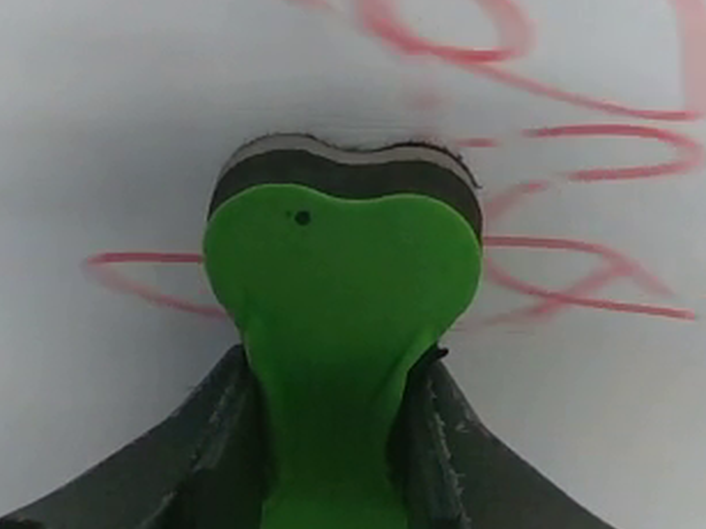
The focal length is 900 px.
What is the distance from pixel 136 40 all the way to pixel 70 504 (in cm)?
8.7

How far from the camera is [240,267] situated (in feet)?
0.395

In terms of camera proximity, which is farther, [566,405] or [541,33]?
[566,405]

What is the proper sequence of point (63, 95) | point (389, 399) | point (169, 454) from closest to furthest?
point (169, 454), point (389, 399), point (63, 95)

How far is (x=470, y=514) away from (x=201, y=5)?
96 mm

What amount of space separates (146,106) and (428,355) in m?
0.064

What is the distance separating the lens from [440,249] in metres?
0.119

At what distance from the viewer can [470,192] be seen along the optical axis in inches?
5.03

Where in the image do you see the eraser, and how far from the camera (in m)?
(339,270), 0.120 m

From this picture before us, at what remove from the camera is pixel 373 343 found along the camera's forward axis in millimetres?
125

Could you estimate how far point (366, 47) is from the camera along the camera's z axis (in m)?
0.145

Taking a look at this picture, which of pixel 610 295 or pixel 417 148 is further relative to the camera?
pixel 610 295

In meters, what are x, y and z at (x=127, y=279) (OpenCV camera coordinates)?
(-0.042, 0.003, 0.169)

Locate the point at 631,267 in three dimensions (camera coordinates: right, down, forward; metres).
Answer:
(0.050, 0.001, 0.160)

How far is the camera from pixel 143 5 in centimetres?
14.5

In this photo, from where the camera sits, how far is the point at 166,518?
0.262 feet

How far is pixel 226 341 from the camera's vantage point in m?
0.174
